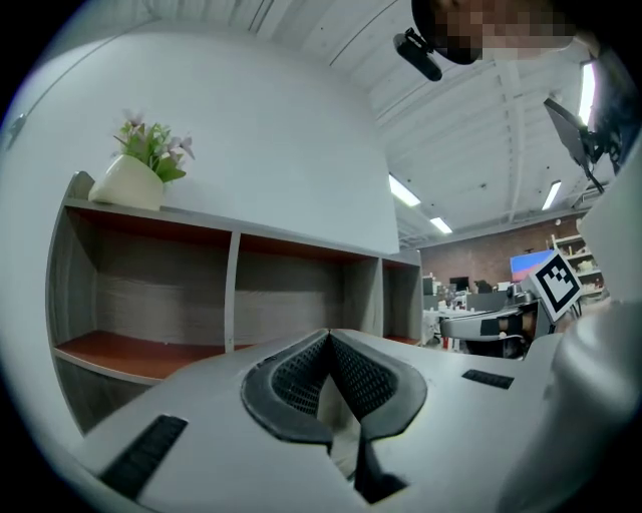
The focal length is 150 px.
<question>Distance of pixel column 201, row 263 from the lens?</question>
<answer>Maybe 9.9 inches.</answer>
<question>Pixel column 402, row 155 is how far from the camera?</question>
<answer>Looks like 67.9 inches.</answer>
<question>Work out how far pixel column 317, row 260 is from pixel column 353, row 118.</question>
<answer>approx 34.0 inches</answer>
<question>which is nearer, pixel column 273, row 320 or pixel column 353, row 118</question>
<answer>It looks like pixel column 273, row 320 is nearer.</answer>
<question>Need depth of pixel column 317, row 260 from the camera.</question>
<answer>15.5 inches, roughly.</answer>
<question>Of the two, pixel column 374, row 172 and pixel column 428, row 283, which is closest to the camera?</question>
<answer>Pixel column 374, row 172 is closer to the camera.</answer>
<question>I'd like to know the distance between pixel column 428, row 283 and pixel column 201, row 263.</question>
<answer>~109.9 inches</answer>
